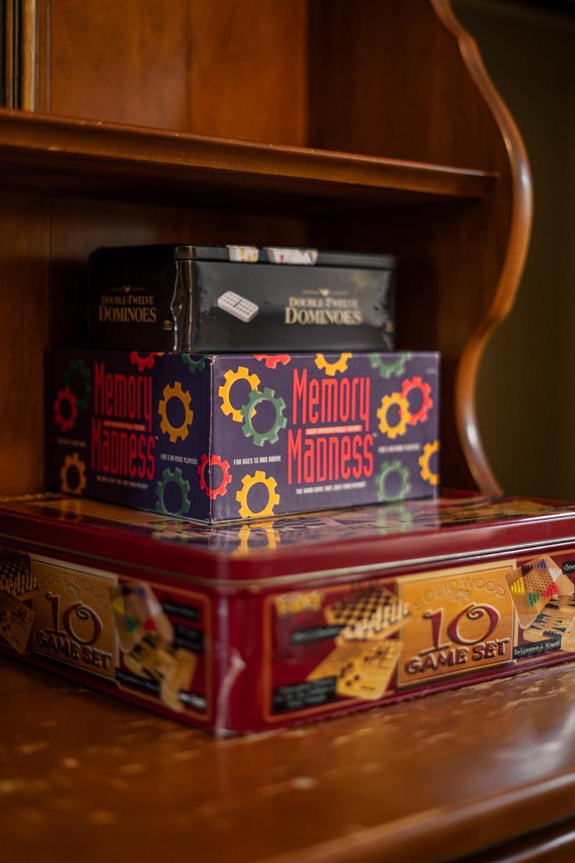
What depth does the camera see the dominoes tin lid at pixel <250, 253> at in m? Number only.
1.128
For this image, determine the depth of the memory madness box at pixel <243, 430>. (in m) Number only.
1.080
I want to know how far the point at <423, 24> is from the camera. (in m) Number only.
1.257
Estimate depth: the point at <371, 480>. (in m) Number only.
1.177
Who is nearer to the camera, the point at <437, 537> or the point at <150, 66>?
point at <437, 537>
